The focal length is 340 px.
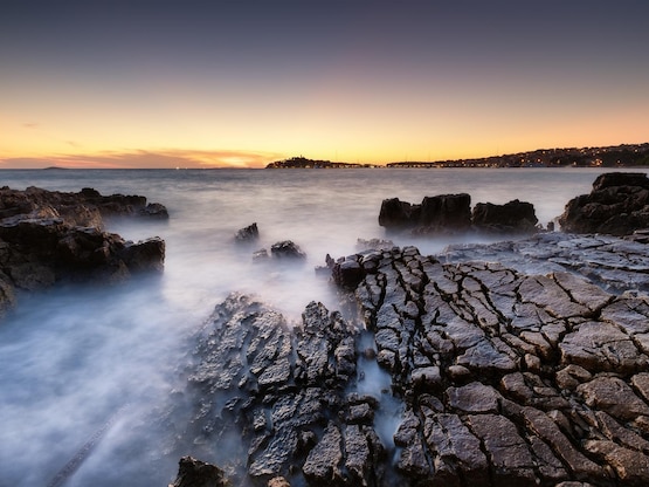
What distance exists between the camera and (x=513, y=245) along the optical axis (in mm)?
8906

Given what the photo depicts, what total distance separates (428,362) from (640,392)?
2300 millimetres

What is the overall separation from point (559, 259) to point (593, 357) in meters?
3.81

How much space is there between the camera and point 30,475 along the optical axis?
15.7ft

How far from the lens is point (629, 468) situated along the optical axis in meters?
3.04

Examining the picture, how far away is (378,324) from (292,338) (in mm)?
1668

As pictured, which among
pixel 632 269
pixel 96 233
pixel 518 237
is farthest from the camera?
pixel 518 237

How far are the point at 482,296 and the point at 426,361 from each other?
1.99 metres

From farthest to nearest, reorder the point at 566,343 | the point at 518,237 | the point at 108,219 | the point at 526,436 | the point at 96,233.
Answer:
the point at 108,219 → the point at 518,237 → the point at 96,233 → the point at 566,343 → the point at 526,436

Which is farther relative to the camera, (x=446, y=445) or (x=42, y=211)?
(x=42, y=211)

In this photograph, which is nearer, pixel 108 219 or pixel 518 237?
pixel 518 237

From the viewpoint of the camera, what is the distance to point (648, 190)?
12442mm

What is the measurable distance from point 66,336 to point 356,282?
279 inches

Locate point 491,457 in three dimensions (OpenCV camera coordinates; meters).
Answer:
(1.71, 2.18, 3.42)

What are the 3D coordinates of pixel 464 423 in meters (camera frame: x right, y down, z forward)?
(1.61, 2.06, 3.85)

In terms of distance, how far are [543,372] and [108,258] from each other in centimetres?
1153

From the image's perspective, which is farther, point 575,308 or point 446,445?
point 575,308

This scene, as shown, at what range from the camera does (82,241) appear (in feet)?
33.7

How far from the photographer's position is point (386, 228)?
56.7ft

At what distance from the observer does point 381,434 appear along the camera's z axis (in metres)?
4.21

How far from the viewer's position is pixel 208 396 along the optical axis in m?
5.62

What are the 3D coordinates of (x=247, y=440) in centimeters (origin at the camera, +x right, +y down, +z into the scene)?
(-107, 274, 470)

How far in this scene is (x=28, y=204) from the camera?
1223cm
